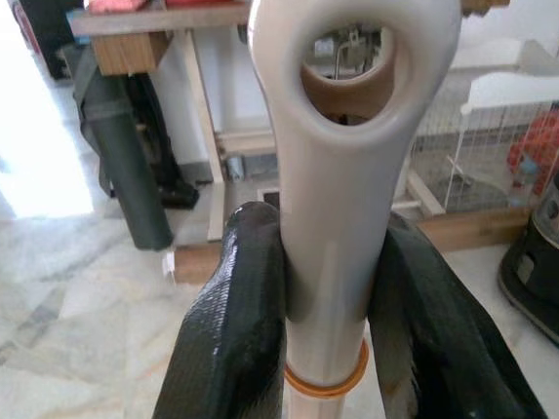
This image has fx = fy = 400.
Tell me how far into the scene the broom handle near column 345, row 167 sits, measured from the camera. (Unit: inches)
2.4 inches.
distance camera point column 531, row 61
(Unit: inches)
48.0 inches.
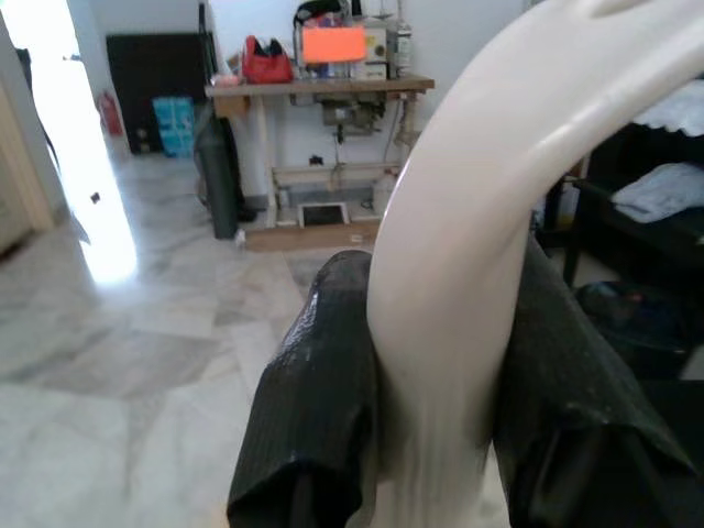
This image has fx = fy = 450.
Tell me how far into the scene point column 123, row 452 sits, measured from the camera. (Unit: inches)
39.8 inches.
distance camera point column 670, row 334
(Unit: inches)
37.2 inches.
